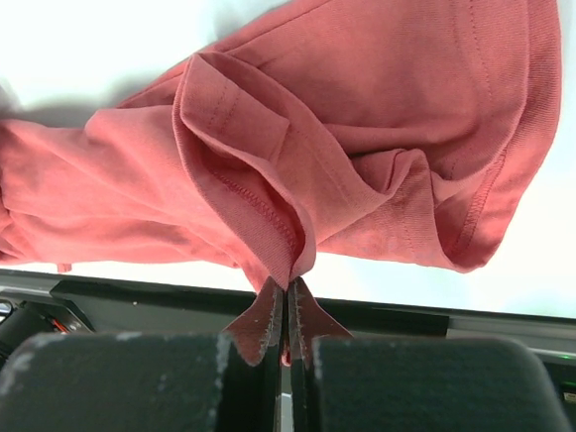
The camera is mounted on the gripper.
Where in the image can you see a brick-red t-shirt? (Use "not visible" if it's out of view.)
363,131

Distance of pixel 437,36 from the lens, in mm? Tell me briefly.
Pixel 437,36 sits about 136 mm away.

From the camera, how far is pixel 485,268, in mm? Tell me briefly.
Close to 198 mm.

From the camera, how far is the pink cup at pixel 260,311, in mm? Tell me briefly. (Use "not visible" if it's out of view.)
not visible

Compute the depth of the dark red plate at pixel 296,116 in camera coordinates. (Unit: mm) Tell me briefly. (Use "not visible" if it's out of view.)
not visible

